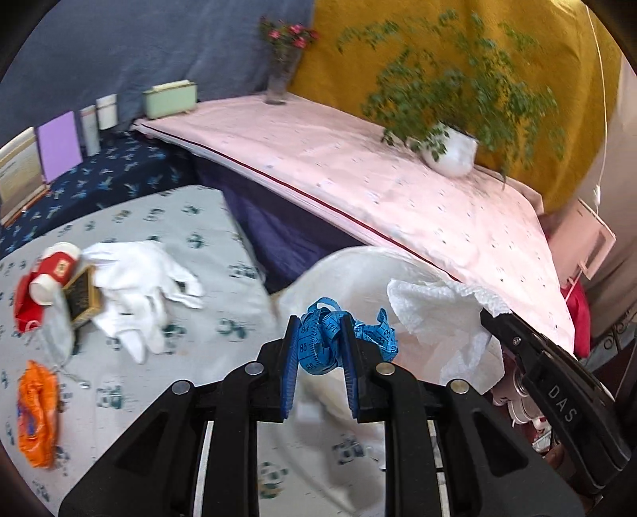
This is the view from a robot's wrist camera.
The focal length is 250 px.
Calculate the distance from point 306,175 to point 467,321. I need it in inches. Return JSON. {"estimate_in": 12.9}
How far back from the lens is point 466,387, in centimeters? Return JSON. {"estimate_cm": 6.0}
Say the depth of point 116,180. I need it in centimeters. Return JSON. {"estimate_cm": 45.5}
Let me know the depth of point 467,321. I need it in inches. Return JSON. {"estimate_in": 5.8}
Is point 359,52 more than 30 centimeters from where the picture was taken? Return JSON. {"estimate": true}
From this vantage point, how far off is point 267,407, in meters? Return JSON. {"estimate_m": 0.063}
